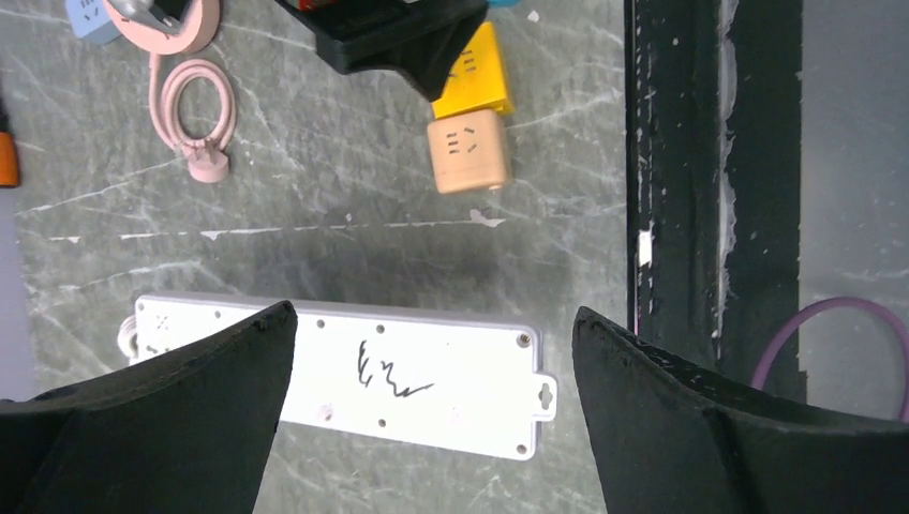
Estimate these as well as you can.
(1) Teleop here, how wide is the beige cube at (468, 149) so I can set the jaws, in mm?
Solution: 58 mm
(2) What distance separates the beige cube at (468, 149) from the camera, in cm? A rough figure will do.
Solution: 36 cm
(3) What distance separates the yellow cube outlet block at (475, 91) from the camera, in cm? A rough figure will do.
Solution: 35 cm
